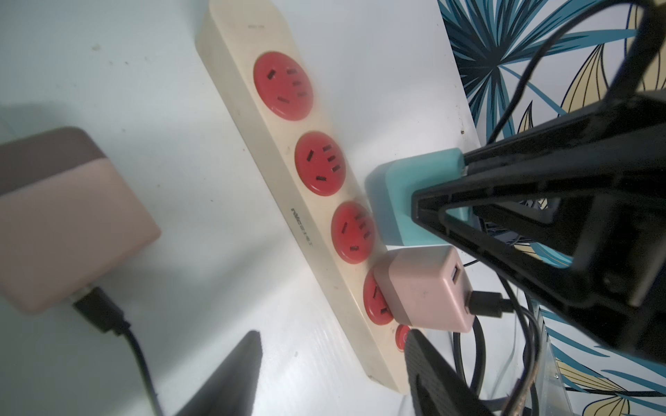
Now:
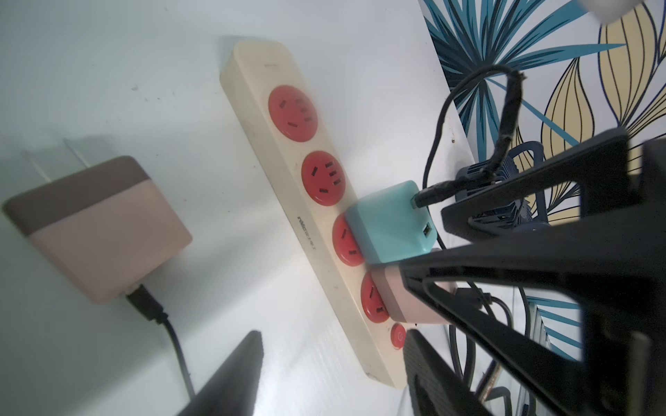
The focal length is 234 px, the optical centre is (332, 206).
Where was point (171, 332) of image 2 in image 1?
[135, 346]
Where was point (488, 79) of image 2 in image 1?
[502, 67]
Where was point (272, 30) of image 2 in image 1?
out of view
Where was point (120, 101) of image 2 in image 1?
[76, 62]
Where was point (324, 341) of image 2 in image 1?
[319, 347]
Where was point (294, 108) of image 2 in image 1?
[289, 82]
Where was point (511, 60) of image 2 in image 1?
[528, 46]
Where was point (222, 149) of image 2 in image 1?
[205, 127]
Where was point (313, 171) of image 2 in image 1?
[308, 155]
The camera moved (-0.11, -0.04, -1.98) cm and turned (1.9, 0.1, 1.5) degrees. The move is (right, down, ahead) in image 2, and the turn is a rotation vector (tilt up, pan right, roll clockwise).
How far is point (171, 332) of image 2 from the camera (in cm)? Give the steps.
In image 1: (135, 346)
Lens distortion: small, but non-square pixels can throw off triangulation
Depth ≈ 11.0 cm
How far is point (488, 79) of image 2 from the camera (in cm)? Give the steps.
In image 1: (502, 67)
Lens distortion: small, but non-square pixels can throw off triangulation
Depth ≈ 43.2 cm
